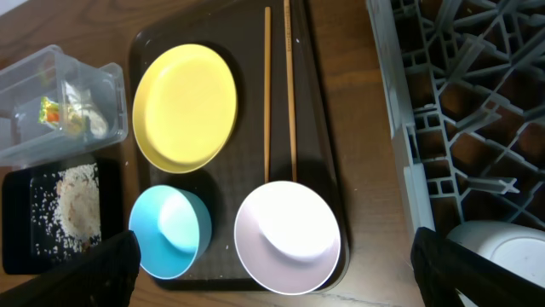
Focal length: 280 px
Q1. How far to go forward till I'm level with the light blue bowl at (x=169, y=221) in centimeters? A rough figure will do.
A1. I'd say 26 cm.

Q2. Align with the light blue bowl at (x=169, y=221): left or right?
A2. Left!

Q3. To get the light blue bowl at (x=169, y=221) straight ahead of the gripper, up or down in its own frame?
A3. Go down.

